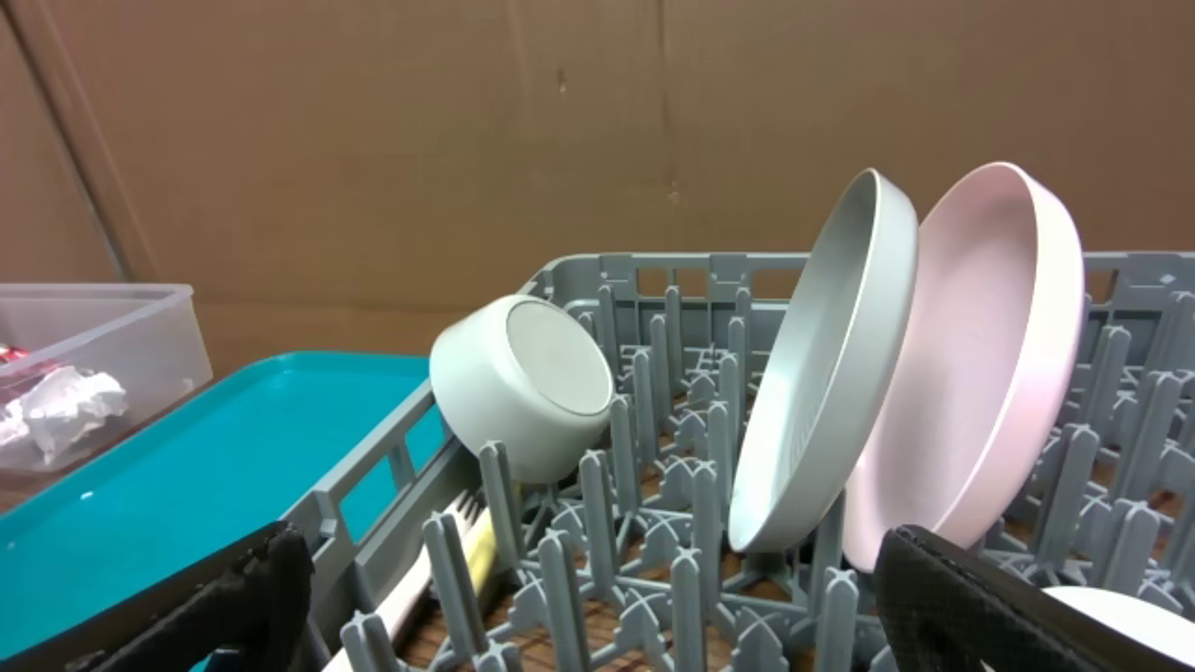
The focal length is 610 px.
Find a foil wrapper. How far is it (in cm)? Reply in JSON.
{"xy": [71, 400], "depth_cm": 48.0}
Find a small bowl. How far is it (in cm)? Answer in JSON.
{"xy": [520, 372], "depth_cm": 32.1}
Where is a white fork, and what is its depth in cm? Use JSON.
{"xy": [396, 607], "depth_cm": 28.6}
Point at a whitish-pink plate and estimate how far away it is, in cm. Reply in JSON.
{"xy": [977, 391], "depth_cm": 25.3}
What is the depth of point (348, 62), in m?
0.653
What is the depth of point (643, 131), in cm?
57.9
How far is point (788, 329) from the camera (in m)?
0.367
